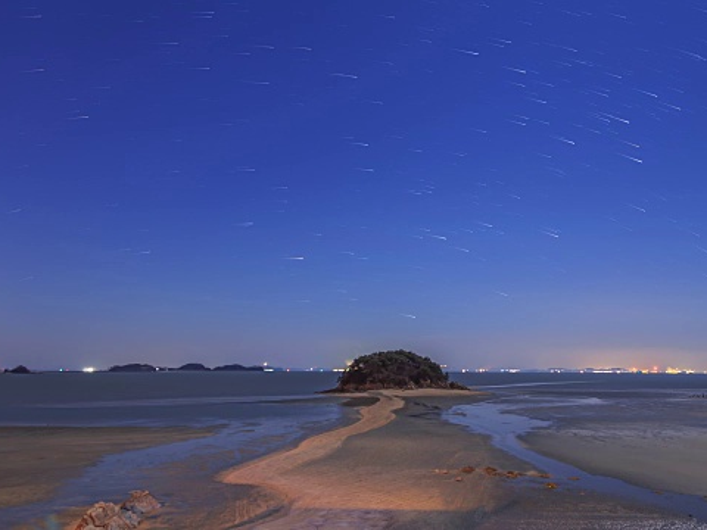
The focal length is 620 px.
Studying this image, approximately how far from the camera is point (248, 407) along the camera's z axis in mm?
51496

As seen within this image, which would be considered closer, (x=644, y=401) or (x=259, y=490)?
(x=259, y=490)

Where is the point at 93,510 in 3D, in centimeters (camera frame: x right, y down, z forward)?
(-458, 434, 1117)

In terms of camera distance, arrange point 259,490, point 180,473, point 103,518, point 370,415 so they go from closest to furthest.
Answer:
point 103,518 → point 259,490 → point 180,473 → point 370,415

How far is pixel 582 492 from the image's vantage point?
1435 centimetres

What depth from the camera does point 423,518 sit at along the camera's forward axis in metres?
11.8

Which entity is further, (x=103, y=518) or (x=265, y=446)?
(x=265, y=446)

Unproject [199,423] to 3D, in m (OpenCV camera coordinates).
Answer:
(-8.60, 8.91, 35.19)

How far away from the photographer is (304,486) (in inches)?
597

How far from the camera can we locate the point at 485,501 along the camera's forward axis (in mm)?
13251

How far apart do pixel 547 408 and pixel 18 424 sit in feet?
118

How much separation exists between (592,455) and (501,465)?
4.39 metres

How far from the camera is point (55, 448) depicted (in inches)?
938

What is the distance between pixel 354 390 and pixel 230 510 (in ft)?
221

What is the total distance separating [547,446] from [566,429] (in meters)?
7.94

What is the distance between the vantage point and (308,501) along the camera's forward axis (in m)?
13.4

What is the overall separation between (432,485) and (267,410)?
109 feet

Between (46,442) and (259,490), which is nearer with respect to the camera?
(259,490)

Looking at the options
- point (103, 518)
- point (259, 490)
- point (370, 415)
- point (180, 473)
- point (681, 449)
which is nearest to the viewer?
point (103, 518)

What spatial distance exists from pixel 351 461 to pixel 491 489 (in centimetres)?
595

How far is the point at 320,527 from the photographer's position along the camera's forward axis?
1101cm

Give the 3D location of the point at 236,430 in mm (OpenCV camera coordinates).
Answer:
(-5668, 8086, 30431)
